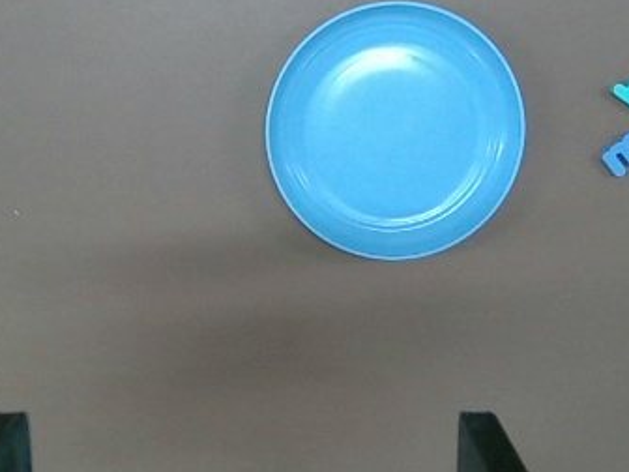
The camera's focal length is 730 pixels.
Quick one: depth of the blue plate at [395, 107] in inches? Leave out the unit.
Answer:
22
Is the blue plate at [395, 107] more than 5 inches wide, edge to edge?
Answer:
Yes.
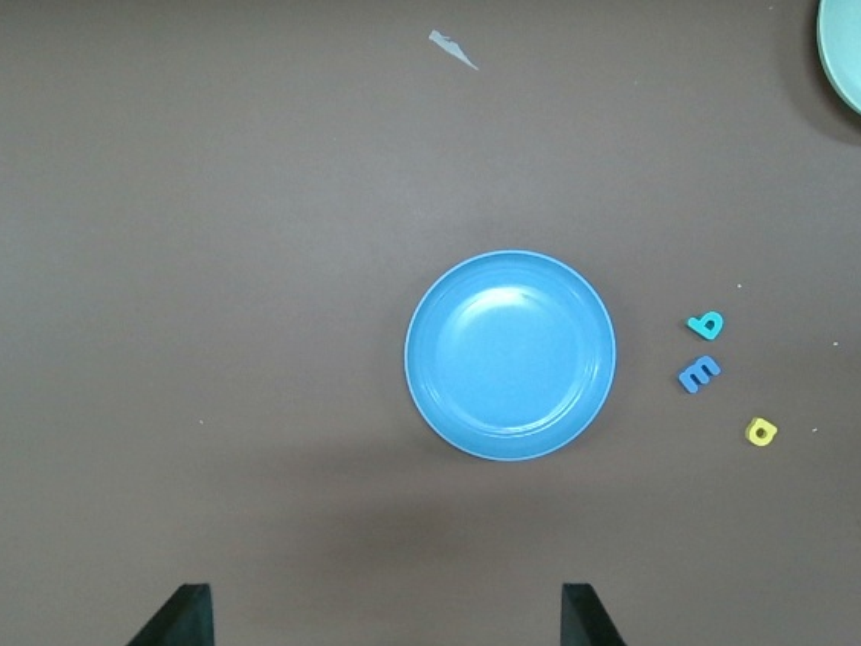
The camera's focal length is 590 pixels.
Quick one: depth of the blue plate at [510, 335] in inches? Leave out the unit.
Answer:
22
